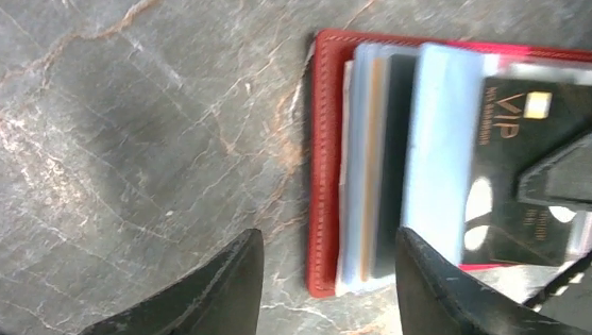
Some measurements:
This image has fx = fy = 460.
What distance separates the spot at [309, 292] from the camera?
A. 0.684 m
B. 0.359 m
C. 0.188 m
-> C
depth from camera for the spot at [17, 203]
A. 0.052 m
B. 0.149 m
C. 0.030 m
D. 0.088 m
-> B
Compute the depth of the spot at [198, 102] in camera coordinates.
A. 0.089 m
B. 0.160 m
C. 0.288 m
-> B
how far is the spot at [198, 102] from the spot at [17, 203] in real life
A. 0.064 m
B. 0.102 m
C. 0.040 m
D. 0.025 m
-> A
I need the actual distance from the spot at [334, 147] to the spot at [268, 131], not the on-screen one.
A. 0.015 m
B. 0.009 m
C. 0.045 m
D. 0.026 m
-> D
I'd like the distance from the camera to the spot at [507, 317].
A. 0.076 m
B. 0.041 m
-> A
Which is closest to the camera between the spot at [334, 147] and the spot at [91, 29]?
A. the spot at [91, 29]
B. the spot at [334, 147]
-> A
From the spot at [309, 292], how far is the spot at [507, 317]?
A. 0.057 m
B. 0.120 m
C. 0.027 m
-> B
